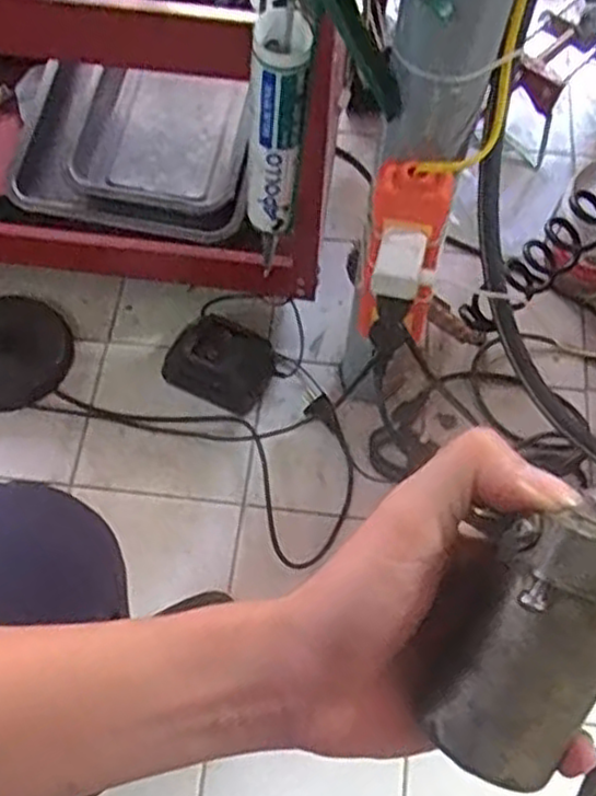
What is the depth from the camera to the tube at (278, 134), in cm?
71.9
